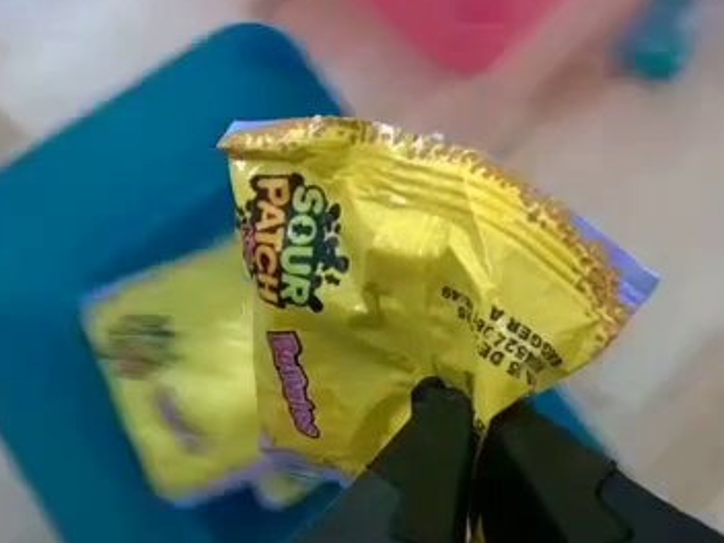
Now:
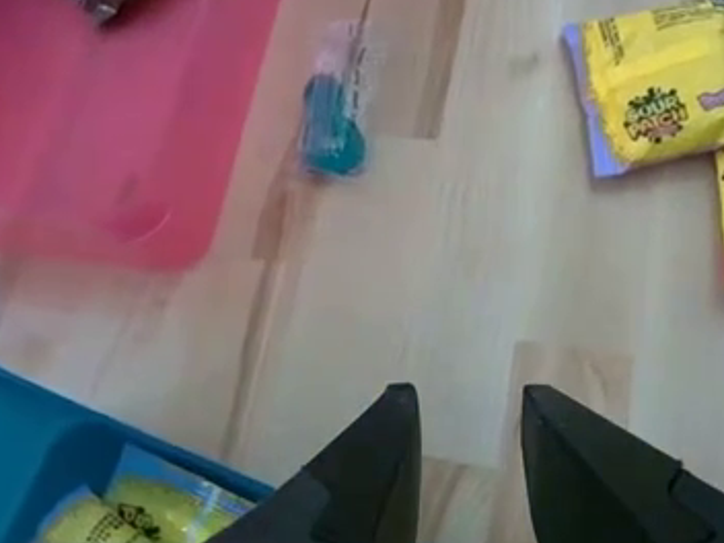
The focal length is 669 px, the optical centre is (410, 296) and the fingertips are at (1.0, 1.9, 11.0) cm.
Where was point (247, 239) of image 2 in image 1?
[528, 84]
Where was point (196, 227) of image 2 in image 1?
[500, 45]
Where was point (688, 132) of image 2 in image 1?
out of view
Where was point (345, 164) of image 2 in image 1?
[657, 69]
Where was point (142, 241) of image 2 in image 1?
[468, 30]
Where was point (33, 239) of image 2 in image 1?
out of view
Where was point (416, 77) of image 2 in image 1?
out of view
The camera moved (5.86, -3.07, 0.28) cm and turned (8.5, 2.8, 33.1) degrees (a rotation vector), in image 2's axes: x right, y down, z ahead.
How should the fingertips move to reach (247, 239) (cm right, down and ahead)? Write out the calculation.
Same point in image 1: (528, 84)
Lens distortion: small
Without the rotation = (528, 84) rotated by (-8.5, -2.8, -33.1) degrees = (391, 165)
Disparity in x = 391 - 247 = 144 px
Pixels from centre = 391 - 410 = -19 px
Depth = (focal length · move right - pixels from centre · move ahead) / disparity = (669 · 5.86 - (-19) · 0.28) / 144 = (3920.34 - (-5.32)) / 144 = 3925.66 / 144 = 27.3 cm
Right of the camera = (x - centre x) · depth / focal length = (247 - 410) · 27.3 / 669 = -6.7 cm
Down from the camera = (y - centre y) · depth / focal length = (239 - 296) · 27.3 / 669 = -2.3 cm
From the fingertips = (right, down, depth) - fingertips = (-6.7, -2.3, 27.3) - (1.0, 1.9, 11.0) = (-7.7, -4.2, 16.3) cm
Would the fingertips close on that exact spot? no
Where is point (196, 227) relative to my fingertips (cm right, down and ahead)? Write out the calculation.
Same point in image 1: (500, 45)
Lens distortion: small
Without the rotation = (500, 45) rotated by (-8.5, -2.8, -33.1) degrees = (348, 149)
Disparity in x = 348 - 196 = 152 px
Pixels from centre = 348 - 410 = -62 px
Depth = (focal length · move right - pixels from centre · move ahead) / disparity = (669 · 5.86 - (-62) · 0.28) / 152 = (3920.34 - (-17.36)) / 152 = 3937.7 / 152 = 25.9 cm
Right of the camera = (x - centre x) · depth / focal length = (196 - 410) · 25.9 / 669 = -8.3 cm
Down from the camera = (y - centre y) · depth / focal length = (227 - 296) · 25.9 / 669 = -2.7 cm
From the fingertips = (right, down, depth) - fingertips = (-8.3, -2.7, 25.9) - (1.0, 1.9, 11.0) = (-9.3, -4.6, 14.9) cm
Would the fingertips close on that exact spot? no
